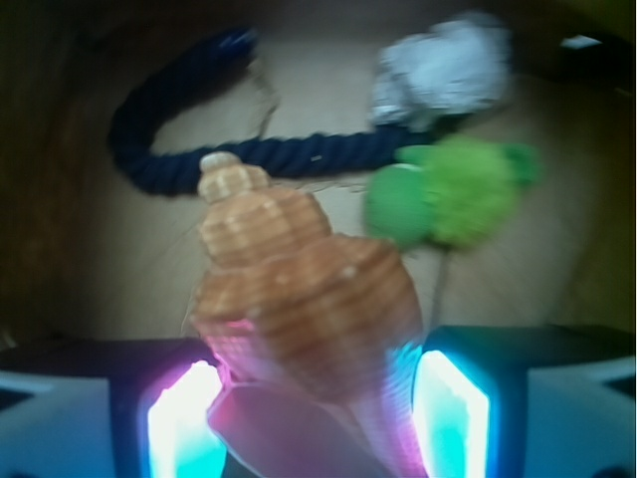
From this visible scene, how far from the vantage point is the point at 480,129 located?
0.14 metres

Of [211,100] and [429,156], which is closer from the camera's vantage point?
[429,156]

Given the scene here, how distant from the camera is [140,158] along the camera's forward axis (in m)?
0.15

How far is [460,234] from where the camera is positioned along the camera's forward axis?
0.426 feet

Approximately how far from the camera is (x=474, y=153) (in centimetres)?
12.0

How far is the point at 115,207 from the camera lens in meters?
0.16

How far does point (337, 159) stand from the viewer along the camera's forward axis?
0.14 meters

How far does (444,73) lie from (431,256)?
0.261 ft

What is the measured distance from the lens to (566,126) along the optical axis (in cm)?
14.0

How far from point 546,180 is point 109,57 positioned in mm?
229

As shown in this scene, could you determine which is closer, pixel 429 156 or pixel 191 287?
pixel 429 156

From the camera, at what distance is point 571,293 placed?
143 millimetres

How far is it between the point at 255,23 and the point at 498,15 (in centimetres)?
11.2

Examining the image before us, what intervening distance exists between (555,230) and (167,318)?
187 mm

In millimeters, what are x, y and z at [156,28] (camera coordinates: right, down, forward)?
(-76, -112, 163)

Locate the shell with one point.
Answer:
(298,288)

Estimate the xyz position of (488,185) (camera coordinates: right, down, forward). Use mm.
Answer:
(69, -21, 119)

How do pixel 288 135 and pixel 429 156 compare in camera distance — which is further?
pixel 288 135
